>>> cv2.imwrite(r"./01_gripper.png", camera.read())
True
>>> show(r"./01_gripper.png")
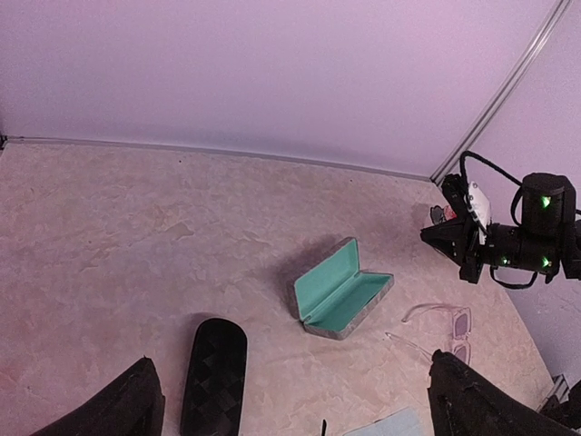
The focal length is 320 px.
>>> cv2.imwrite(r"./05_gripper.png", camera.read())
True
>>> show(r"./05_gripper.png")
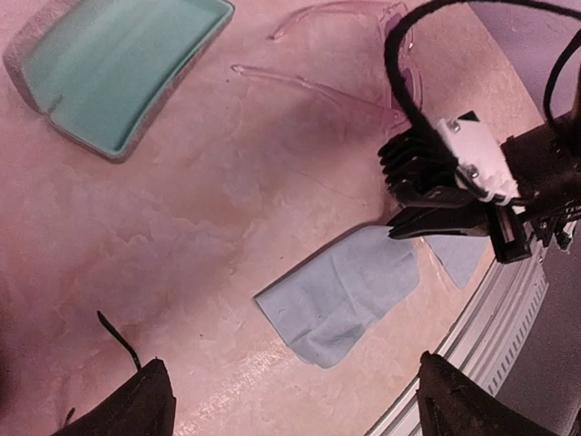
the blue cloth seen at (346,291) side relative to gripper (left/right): Right.
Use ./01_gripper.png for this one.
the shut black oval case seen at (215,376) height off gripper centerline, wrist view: 20.1 centimeters down.
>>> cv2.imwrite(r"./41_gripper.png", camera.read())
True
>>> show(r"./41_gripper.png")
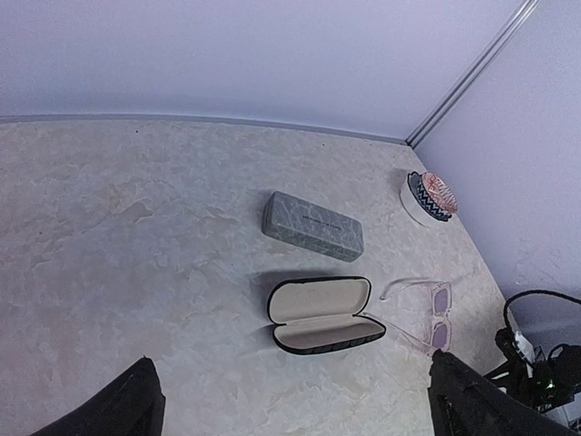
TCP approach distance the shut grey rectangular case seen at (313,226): 36.0 centimeters.
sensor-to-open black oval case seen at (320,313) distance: 41.8 centimeters.
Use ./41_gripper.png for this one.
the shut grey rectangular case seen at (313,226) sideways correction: 3.3 centimeters right.
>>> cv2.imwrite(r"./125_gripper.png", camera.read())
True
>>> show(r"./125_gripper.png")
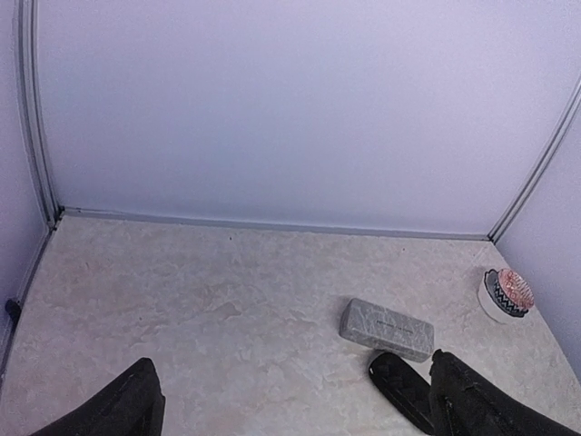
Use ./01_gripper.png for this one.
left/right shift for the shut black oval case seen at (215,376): 8.2 centimeters left.
